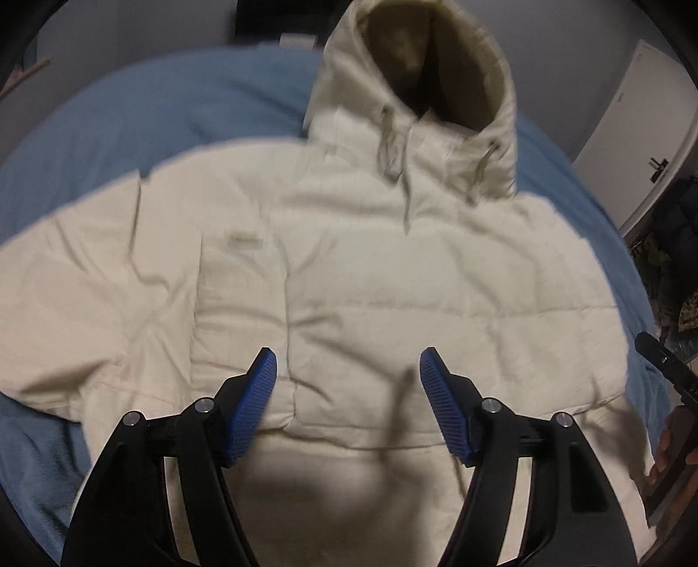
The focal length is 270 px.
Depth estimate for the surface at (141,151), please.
approximately 213 mm

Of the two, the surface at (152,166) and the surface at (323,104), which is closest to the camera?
the surface at (152,166)

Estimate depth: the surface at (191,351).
approximately 128 mm

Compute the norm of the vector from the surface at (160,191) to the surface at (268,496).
approximately 228 mm

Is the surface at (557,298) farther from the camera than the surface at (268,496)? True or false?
true

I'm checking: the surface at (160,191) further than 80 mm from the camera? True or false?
true

